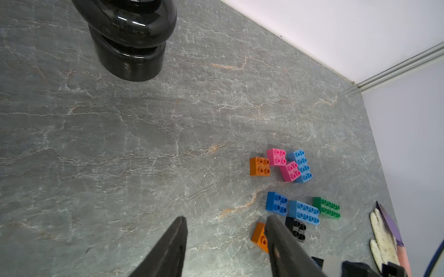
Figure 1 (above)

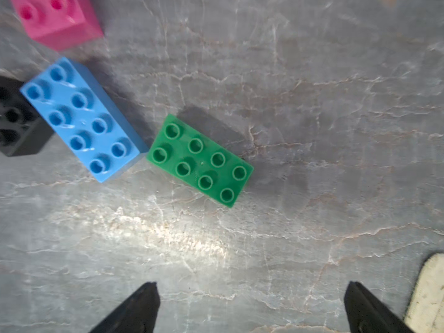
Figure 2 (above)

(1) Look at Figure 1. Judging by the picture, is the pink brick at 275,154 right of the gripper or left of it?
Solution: right
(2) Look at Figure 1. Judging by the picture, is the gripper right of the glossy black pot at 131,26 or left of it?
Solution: right
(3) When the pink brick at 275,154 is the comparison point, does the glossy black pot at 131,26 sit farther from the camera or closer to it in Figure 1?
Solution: closer
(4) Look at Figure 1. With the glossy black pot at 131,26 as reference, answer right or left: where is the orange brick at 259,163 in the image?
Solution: right
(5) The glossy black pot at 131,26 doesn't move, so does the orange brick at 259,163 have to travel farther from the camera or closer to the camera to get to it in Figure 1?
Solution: closer
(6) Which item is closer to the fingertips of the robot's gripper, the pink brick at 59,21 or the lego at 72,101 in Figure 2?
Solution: the lego
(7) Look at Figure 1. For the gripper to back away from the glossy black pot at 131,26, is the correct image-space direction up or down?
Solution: down
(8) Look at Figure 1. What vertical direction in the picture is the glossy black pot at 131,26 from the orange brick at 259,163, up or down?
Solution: up
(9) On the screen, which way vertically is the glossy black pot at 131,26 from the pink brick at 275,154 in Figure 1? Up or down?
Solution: up
